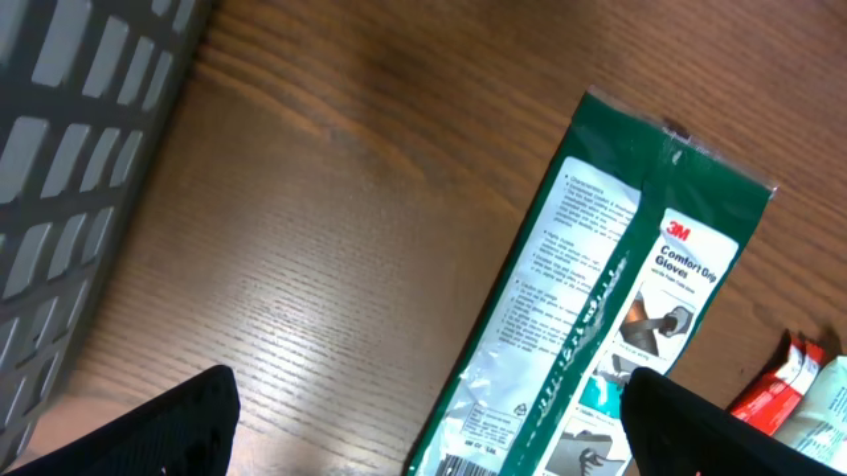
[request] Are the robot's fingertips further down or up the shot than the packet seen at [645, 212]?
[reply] down
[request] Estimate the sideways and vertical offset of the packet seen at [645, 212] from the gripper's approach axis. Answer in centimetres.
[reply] right by 13.0 centimetres, down by 2.6 centimetres
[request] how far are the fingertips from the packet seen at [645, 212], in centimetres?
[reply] 21.3 centimetres
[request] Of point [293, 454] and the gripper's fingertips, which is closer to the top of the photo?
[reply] the gripper's fingertips
